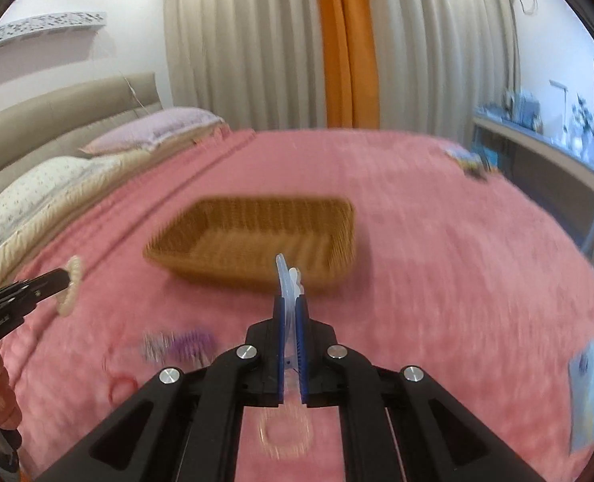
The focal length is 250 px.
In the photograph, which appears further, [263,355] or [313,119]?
[313,119]

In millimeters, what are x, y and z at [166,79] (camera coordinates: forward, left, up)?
(1654, 1171, 1479)

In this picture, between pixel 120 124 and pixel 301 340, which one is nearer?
pixel 301 340

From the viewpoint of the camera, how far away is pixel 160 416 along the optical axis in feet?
0.146

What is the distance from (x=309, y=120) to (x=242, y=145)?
0.941 meters

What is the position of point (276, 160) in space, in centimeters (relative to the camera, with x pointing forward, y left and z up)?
(81.5, 7.0, 27.8)

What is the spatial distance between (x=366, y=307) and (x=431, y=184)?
1.509ft

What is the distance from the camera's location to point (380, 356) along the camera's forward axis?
218 millimetres

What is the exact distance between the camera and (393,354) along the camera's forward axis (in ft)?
0.716

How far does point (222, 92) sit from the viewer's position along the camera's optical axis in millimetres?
1751

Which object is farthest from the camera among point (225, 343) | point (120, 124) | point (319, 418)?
point (120, 124)

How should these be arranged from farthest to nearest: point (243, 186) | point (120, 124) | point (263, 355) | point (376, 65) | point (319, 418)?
point (376, 65), point (120, 124), point (243, 186), point (319, 418), point (263, 355)

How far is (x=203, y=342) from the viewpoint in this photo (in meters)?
0.246

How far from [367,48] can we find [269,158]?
4.771ft

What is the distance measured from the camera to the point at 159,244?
1.082ft

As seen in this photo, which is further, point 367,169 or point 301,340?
point 367,169

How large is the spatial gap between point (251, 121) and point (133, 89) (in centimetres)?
101.5

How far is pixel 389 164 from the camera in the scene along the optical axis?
71.1 centimetres

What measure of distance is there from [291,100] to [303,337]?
1.990m

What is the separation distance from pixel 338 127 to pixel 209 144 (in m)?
1.124

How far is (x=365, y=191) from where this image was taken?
542 mm

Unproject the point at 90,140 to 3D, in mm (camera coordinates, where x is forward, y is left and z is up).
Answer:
(873, 1085, 540)

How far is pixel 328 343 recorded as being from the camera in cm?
8.5
